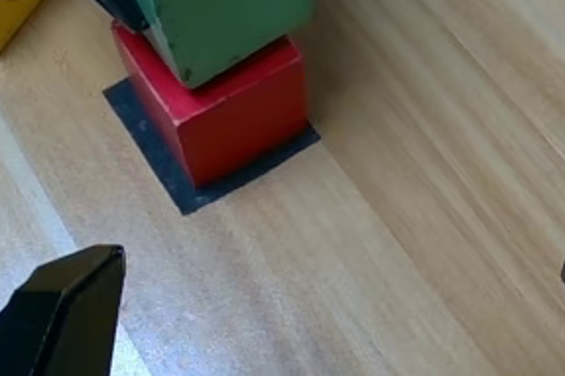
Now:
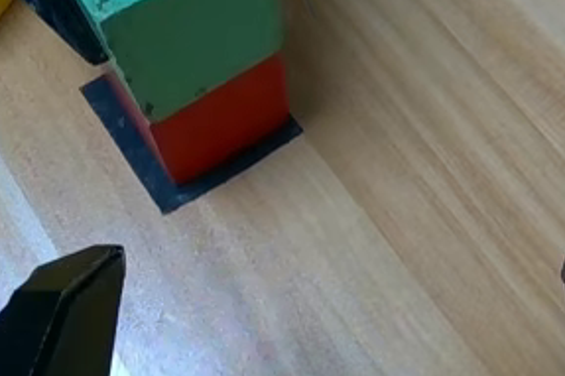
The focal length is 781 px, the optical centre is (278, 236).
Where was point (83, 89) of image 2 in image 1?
[106, 92]
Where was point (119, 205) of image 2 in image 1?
[139, 205]
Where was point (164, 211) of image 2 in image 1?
[183, 212]
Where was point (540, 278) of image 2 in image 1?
[547, 283]
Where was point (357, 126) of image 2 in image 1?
[372, 135]
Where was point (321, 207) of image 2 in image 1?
[337, 212]
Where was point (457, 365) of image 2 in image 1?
[468, 366]
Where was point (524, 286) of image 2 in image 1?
[533, 291]
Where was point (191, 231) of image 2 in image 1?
[210, 232]
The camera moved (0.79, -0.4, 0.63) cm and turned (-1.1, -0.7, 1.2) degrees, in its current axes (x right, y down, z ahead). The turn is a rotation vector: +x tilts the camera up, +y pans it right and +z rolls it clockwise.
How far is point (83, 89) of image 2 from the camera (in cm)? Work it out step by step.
In image 1: (106, 92)
Lens distortion: small
Corrected for the turn = (106, 92) rotated by (1.1, 0.7, -1.2) degrees = (112, 80)
Disparity in x = 112 − 83 = 29 px
Pixels from centre = 112 − 278 = -166 px
Depth = (focal length × move right − pixels from centre × move ahead) ÷ disparity = (781 × 0.79 − (-166) × 0.63) ÷ 29 = (616.99 − (-104.58)) ÷ 29 = 721.57 ÷ 29 = 24.9 cm
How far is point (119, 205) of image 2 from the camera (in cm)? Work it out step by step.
In image 1: (139, 205)
Lens distortion: small
Corrected for the turn = (139, 205) rotated by (1.1, 0.7, -1.2) degrees = (148, 193)
Disparity in x = 148 − 119 = 29 px
Pixels from centre = 148 − 278 = -130 px
Depth = (focal length × move right − pixels from centre × move ahead) ÷ disparity = (781 × 0.79 − (-130) × 0.63) ÷ 29 = (616.99 − (-81.9)) ÷ 29 = 698.89 ÷ 29 = 24.1 cm
